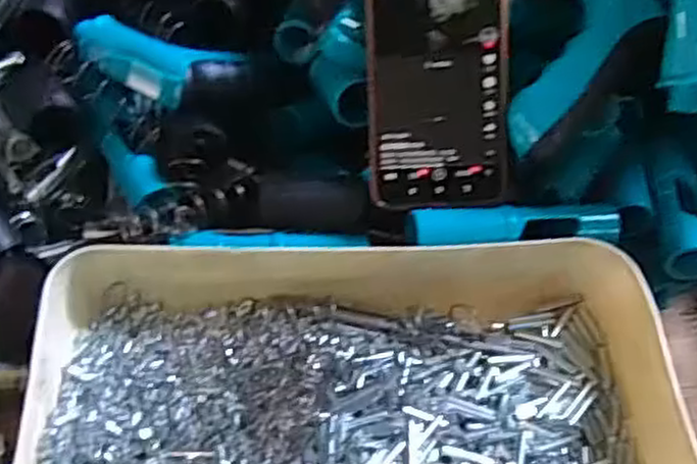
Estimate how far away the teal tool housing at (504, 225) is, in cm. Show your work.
Endpoints: (412, 228), (622, 223)
True span ≈ 12.1 cm
Span in the image = sqrt((622 - 412)^2 + (228 - 223)^2) = 210 px
Focal length ≈ 750 px
Distance = focal length * true span / span in the image = 750 * 12.1 / 210 = 43.2 cm
